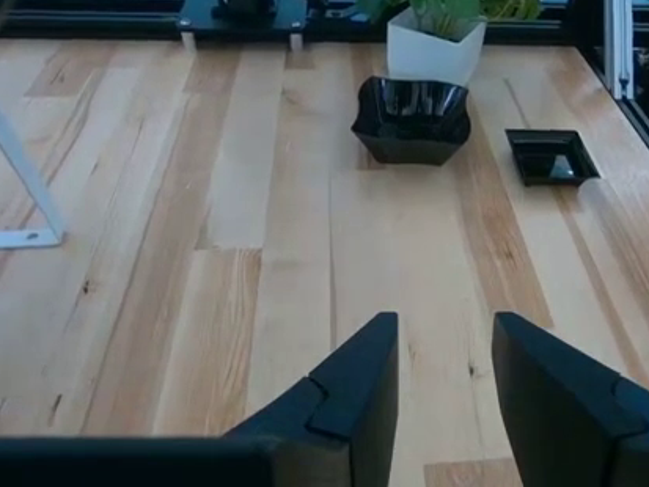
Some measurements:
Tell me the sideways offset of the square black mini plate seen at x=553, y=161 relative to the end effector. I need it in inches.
4 in right, approximately.
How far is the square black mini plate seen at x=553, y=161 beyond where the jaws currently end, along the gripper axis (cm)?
The square black mini plate seen at x=553, y=161: 31 cm.
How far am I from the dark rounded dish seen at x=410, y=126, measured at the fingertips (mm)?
Distance is 327 mm.
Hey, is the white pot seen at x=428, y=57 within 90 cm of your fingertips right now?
yes
